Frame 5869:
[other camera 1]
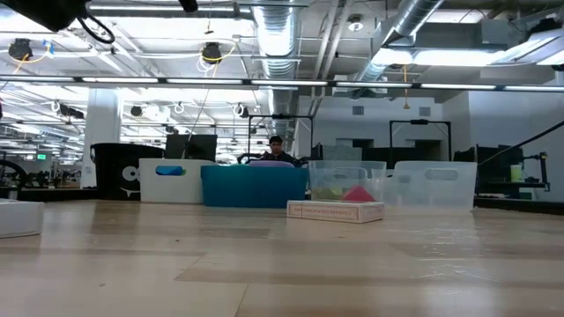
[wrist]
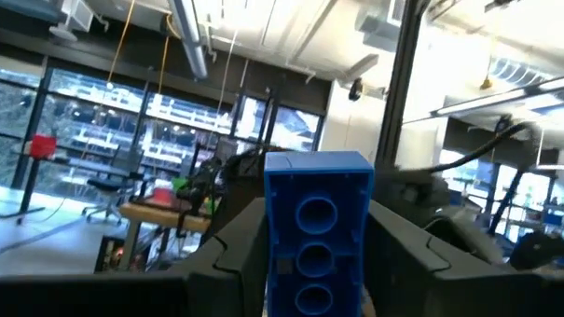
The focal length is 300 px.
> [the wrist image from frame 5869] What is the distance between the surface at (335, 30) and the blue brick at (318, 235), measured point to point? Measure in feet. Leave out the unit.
12.5
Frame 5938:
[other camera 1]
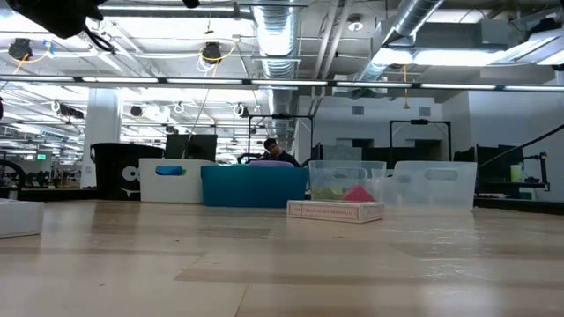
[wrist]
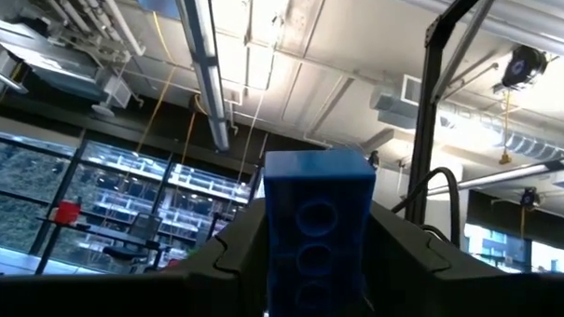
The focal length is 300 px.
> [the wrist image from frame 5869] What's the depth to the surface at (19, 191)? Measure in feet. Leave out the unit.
14.4
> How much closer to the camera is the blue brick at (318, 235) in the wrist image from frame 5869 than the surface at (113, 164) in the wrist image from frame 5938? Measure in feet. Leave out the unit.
15.4
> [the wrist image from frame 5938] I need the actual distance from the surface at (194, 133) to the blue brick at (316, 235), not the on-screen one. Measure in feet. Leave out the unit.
16.7
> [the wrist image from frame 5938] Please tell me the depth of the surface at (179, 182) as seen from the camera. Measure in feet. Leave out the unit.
15.7
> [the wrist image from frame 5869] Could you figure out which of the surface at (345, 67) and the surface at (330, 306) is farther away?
surface at (345, 67)
